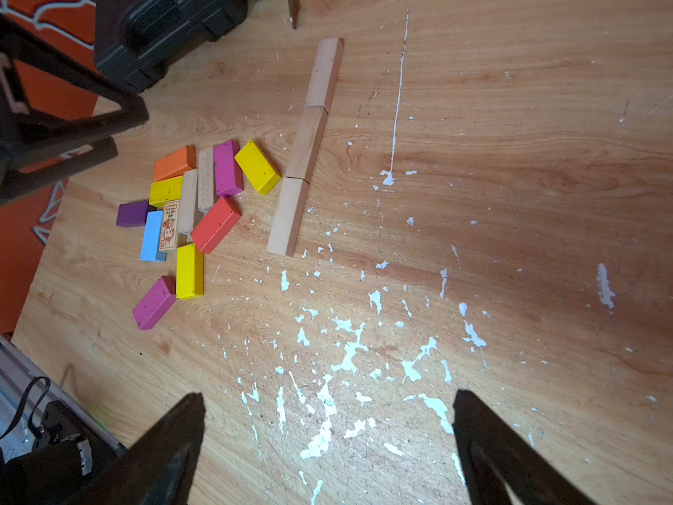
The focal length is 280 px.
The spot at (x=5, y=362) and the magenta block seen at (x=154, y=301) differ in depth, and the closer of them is the magenta block seen at (x=154, y=301).
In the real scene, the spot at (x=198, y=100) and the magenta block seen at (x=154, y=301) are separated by 27 cm, point to point.
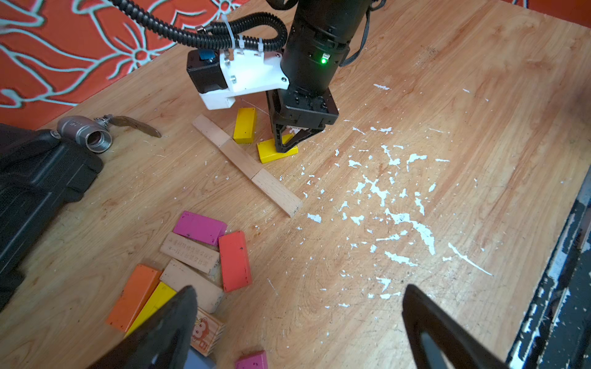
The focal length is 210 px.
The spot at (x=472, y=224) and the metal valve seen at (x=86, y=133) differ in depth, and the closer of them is the spot at (x=472, y=224).
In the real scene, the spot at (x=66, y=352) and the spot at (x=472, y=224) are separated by 50 cm, point to point.
